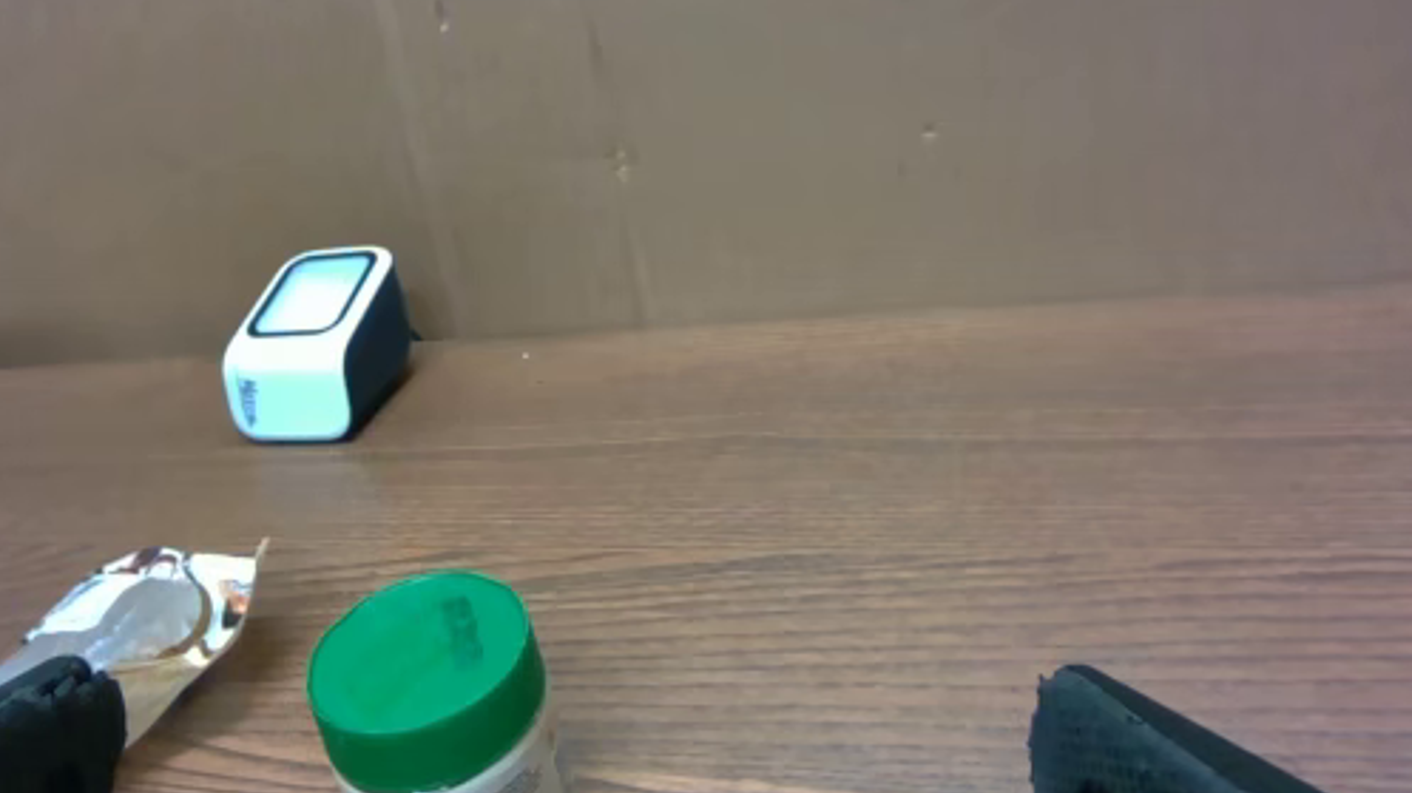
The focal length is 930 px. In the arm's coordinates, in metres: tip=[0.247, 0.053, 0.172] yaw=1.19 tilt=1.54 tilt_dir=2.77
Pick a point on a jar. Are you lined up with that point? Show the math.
Jar: at (436, 717)
Going straight down, the gripper lands: below the picture
Error right in the picture ~ -0.061 m
Error up in the picture ~ 0.105 m
Picture right, in the arm's axes = (cos(yaw), sin(yaw)) = (cos(1.19), sin(1.19)) = (0.372, 0.928)
Picture up, in the arm's axes = (-sin(yaw), cos(yaw)) = (-0.928, 0.372)
Move = error right * picture right + error up * picture up = -0.061 * (0.372, 0.928) + 0.105 * (-0.928, 0.372) = (-0.120, -0.018) m
New position = tip + move = (0.247, 0.053) + (-0.120, -0.018) = (0.127, 0.035) m
Distance to move = sqrt((-0.120)**2 + (-0.018)**2) = 0.121 m
Lined up (within 0.02 m)? 0.121 >= 0.02, so no
